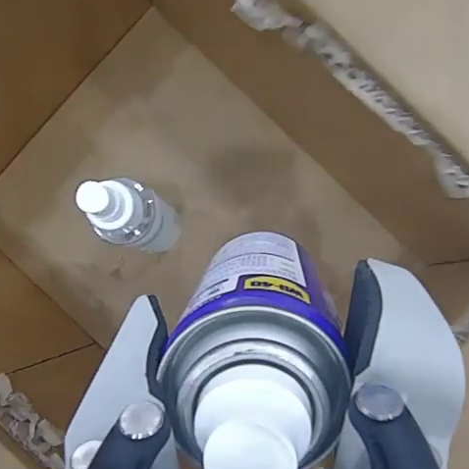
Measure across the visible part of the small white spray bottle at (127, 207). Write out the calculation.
Physical size ≈ 4.0 cm
Opposite edges: (120, 245), (134, 180)
Size in pixels = √((134 - 120)² + (245 - 180)²) = 66 px
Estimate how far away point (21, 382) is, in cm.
25.6
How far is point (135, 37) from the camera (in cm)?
36.1
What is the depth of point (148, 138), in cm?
36.3
